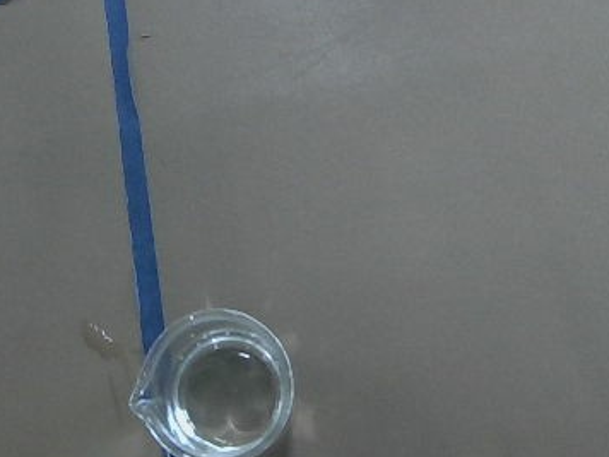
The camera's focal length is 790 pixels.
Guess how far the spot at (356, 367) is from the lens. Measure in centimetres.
31.8
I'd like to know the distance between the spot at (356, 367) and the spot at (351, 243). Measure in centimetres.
5.0
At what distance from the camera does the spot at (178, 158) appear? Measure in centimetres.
34.0
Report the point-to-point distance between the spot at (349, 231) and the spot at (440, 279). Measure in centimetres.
4.1
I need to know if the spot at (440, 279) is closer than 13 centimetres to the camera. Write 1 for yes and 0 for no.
0
